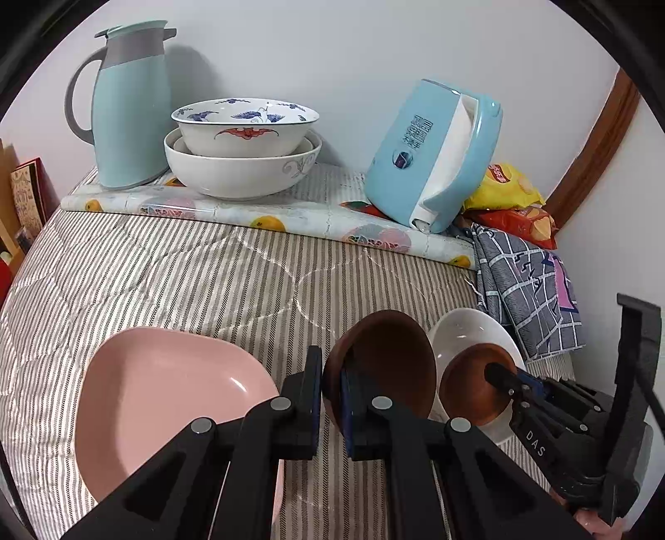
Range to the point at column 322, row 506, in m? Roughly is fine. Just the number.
0.14
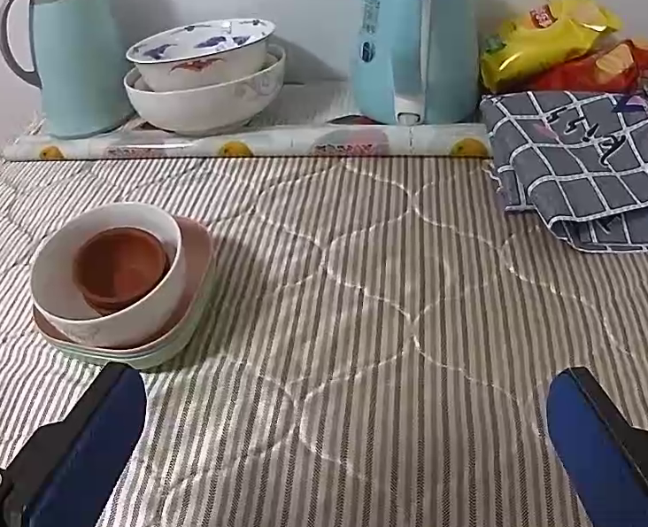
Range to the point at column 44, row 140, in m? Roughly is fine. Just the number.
0.64
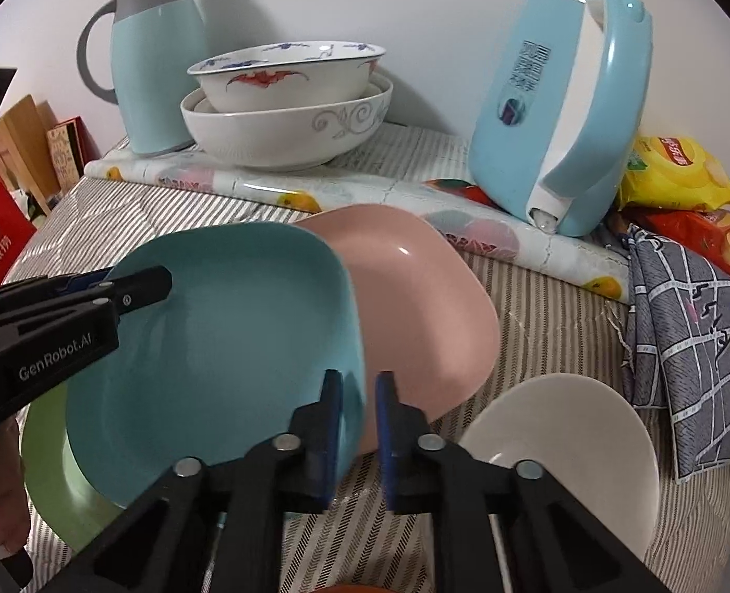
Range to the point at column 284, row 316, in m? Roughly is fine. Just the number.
0.15
